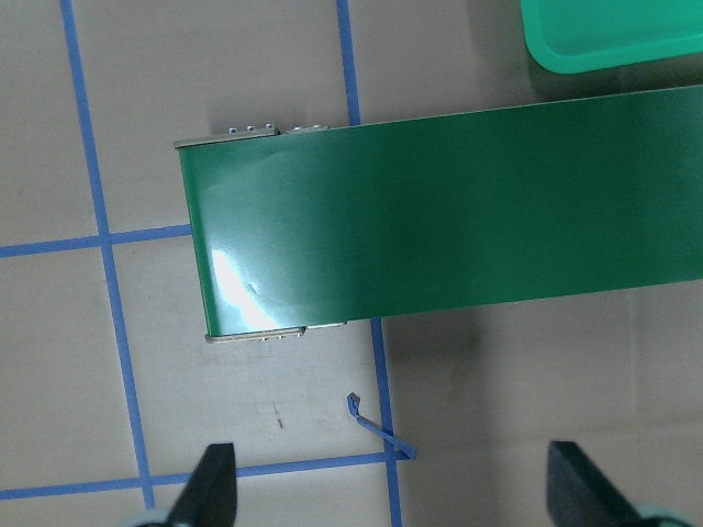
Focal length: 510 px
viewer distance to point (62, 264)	46.7 centimetres
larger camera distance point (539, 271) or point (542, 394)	point (542, 394)
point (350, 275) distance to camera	39.7 centimetres
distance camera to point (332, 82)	45.0 centimetres
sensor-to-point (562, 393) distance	48.2 centimetres
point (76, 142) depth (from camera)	45.5 centimetres
